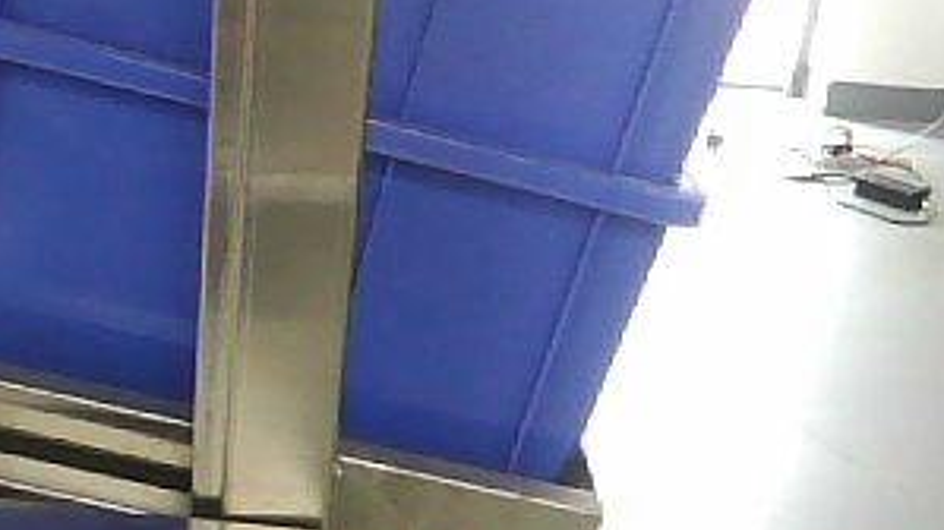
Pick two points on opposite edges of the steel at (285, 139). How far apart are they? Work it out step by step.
Real size ≈ 6.1 cm
Edges: (213, 136), (361, 144)
Apparent size = √((361 - 213)² + (144 - 136)²) = 148 px
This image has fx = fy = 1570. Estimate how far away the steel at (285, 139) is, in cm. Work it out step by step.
Distance = focal length · real size / apparent size = 1570 · 6.1 / 148 = 64.7 cm
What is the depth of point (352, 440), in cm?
79.5
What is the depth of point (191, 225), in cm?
75.4
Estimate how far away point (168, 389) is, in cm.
79.4
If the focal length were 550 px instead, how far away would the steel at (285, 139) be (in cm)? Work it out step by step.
Distance = focal length · real size / apparent size = 550 · 6.1 / 148 = 22.7 cm
